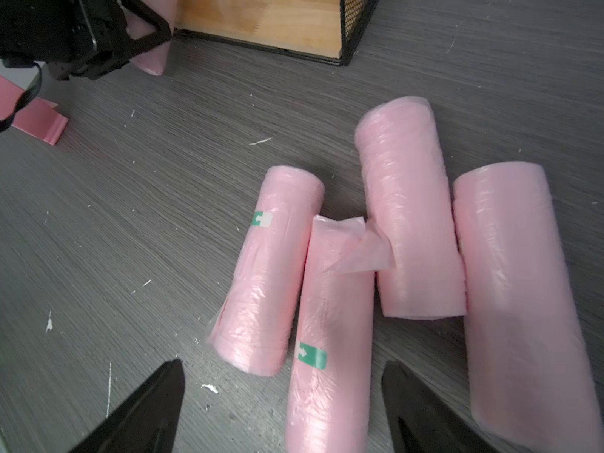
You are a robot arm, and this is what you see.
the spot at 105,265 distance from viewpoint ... 10.3in.
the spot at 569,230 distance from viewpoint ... 7.1in.
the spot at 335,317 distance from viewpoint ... 6.0in.
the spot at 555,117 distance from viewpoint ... 7.9in.
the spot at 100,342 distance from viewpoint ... 9.4in.
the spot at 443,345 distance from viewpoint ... 7.0in.
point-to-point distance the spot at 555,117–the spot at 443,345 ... 7.0in.
